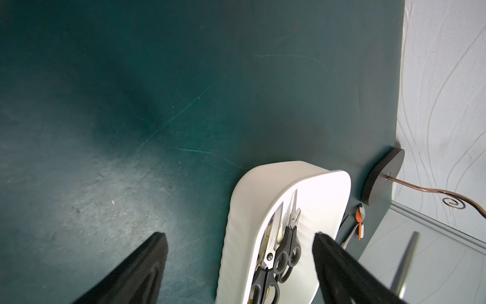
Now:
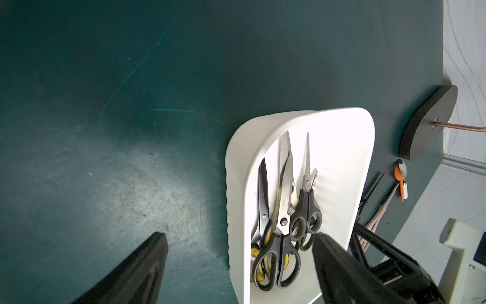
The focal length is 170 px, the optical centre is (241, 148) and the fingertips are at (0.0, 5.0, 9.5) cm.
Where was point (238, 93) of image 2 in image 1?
[250, 141]
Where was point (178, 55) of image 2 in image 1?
[211, 108]
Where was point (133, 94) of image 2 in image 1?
[168, 135]
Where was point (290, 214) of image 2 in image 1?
[275, 250]
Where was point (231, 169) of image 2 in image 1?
[235, 207]
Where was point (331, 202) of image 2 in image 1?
[309, 239]
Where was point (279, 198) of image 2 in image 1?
[267, 234]
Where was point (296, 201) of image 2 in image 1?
[281, 236]
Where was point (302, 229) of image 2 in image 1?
[284, 263]
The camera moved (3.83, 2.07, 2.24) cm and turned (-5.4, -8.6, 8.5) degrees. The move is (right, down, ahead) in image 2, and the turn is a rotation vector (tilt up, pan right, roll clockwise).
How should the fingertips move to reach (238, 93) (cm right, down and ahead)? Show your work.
In image 1: (250, 141)
Lens distortion: small
Corrected for the turn = (250, 141) rotated by (5.4, 8.6, -8.5) degrees = (274, 121)
Parallax in x = 274 - 238 = 36 px
Pixels from centre = 274 - 241 = 33 px
Depth = (focal length * move right - pixels from centre * move ahead) / parallax = (170 * 3.83 - 33 * 2.24) / 36 = (651.1 - 73.92) / 36 = 577.18 / 36 = 16.0 cm
Right of the camera: about -0.3 cm
Down from the camera: about -4.9 cm
From the fingertips = (right, down, depth) - fingertips = (-0.3, -4.9, 16.0) - (0.0, 5.0, 9.5) = (-0.3, -9.9, 6.5) cm
Would the fingertips close on that exact spot? no
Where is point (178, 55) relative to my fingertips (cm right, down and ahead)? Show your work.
In image 1: (211, 108)
Lens distortion: small
Corrected for the turn = (211, 108) rotated by (5.4, 8.6, -8.5) degrees = (230, 95)
Parallax in x = 230 - 178 = 52 px
Pixels from centre = 230 - 241 = -11 px
Depth = (focal length * move right - pixels from centre * move ahead) / parallax = (170 * 3.83 - (-11) * 2.24) / 52 = (651.1 - (-24.64)) / 52 = 675.74 / 52 = 13.0 cm
Right of the camera: about -4.8 cm
Down from the camera: about -6.7 cm
From the fingertips = (right, down, depth) - fingertips = (-4.8, -6.7, 13.0) - (0.0, 5.0, 9.5) = (-4.8, -11.7, 3.5) cm
Would the fingertips close on that exact spot? no
